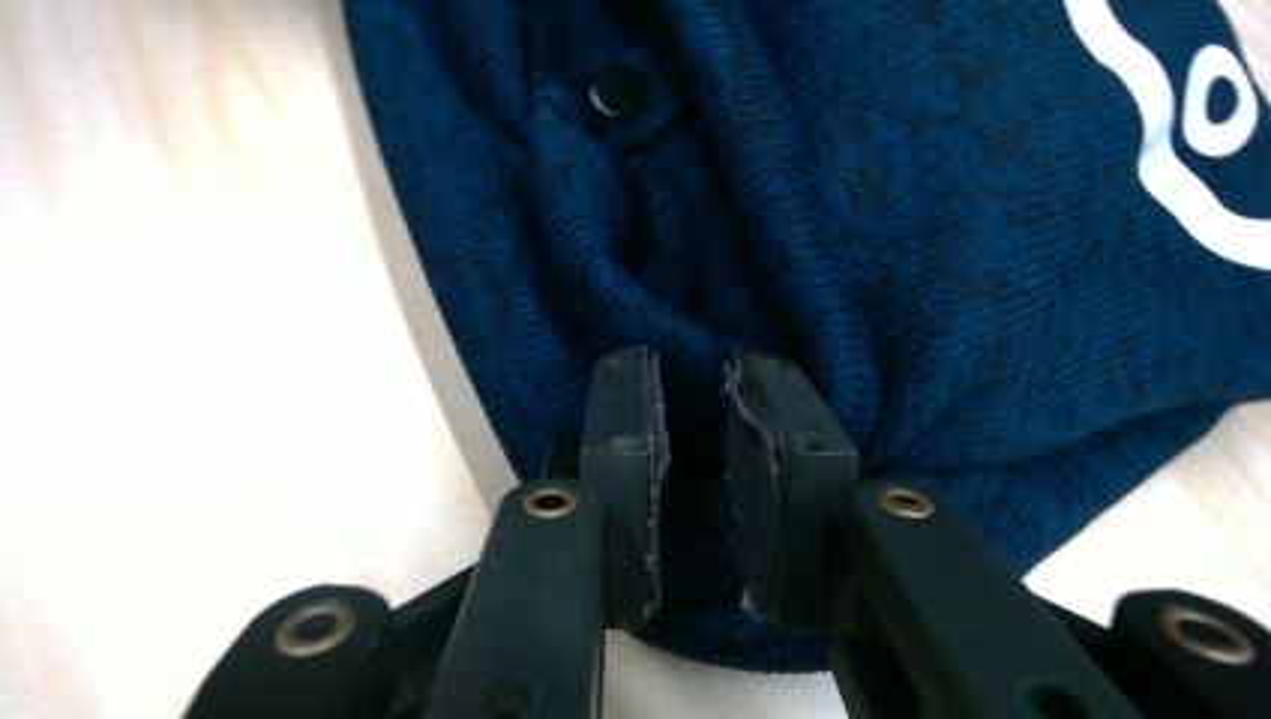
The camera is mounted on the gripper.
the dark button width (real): 1.1 centimeters
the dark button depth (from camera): 11.5 centimeters
